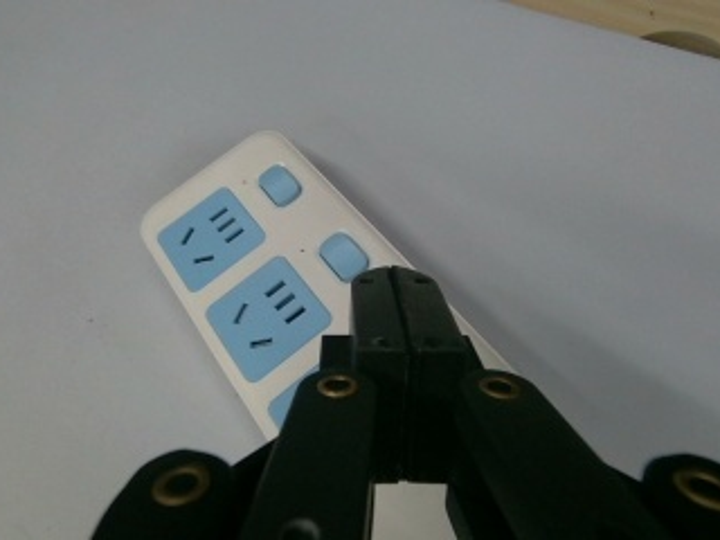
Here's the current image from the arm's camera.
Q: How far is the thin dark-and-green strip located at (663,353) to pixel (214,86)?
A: Not found
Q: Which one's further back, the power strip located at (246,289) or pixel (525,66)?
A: Pixel (525,66)
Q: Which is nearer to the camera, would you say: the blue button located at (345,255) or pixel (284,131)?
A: The blue button located at (345,255)
